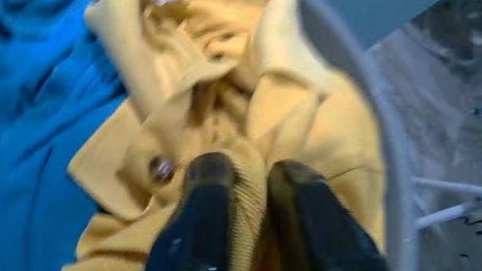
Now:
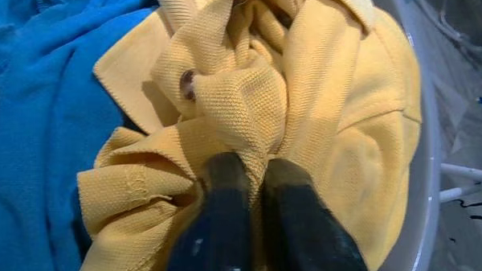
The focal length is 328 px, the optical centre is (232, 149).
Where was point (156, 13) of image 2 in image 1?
[125, 103]
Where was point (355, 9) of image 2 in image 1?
[303, 84]
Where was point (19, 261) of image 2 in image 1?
out of view
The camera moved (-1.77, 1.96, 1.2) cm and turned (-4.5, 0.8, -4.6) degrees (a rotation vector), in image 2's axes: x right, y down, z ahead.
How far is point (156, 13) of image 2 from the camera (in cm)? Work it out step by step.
In image 1: (125, 103)
Lens distortion: small
Corrected for the turn = (125, 103) rotated by (4.5, -0.8, 4.6) degrees = (123, 67)
Parallax in y = 67 - 13 = 54 px
Pixels from centre = 67 - 149 = -82 px
Depth = (focal length * move down - pixels from centre * move ahead) / parallax = (328 * 1.96 - (-82) * 1.2) / 54 = (642.88 - (-98.4)) / 54 = 741.28 / 54 = 13.7 cm
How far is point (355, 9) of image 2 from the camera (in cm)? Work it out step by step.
In image 1: (303, 84)
Lens distortion: small
Corrected for the turn = (303, 84) rotated by (4.5, -0.8, 4.6) degrees = (306, 63)
Parallax in y = 63 - 9 = 54 px
Pixels from centre = 63 - 149 = -86 px
Depth = (focal length * move down - pixels from centre * move ahead) / parallax = (328 * 1.96 - (-86) * 1.2) / 54 = (642.88 - (-103.2)) / 54 = 746.08 / 54 = 13.8 cm
